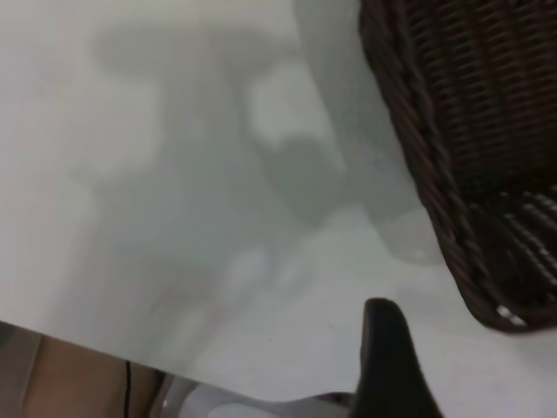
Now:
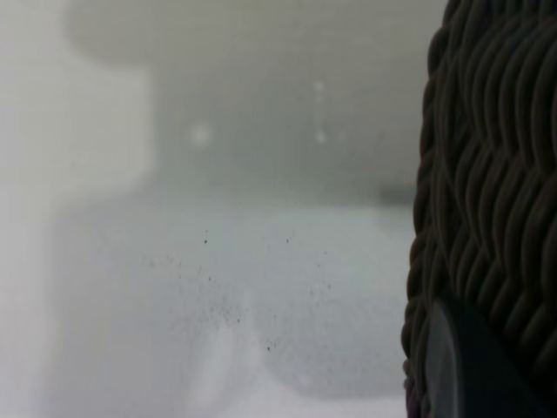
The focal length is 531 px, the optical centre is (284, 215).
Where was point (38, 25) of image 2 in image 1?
out of view
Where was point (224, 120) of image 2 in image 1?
out of view
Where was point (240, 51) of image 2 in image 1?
out of view
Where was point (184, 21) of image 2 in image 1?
out of view
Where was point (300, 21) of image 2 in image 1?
out of view
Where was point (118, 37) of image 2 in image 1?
out of view
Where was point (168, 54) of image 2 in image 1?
out of view
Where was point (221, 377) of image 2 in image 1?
[337, 177]
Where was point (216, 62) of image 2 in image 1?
out of view
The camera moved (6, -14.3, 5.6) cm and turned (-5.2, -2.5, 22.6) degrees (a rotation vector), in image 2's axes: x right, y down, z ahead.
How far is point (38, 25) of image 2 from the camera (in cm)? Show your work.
Same point in image 1: out of view, so can't triangulate
Estimated depth ≈ 21.1 cm
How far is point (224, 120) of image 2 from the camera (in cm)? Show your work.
Same point in image 1: out of view, so can't triangulate
Estimated depth ≈ 23.3 cm
